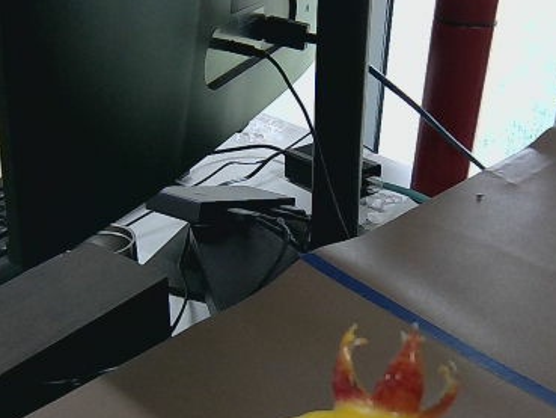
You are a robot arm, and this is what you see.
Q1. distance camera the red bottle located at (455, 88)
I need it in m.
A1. about 0.686m

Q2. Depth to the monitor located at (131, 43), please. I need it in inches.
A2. about 15.6in

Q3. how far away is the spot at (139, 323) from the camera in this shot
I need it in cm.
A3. about 47.3cm

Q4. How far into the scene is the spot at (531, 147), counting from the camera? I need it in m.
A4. about 0.642m

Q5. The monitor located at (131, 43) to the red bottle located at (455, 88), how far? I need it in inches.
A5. about 15.3in

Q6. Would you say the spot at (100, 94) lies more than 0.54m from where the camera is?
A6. no

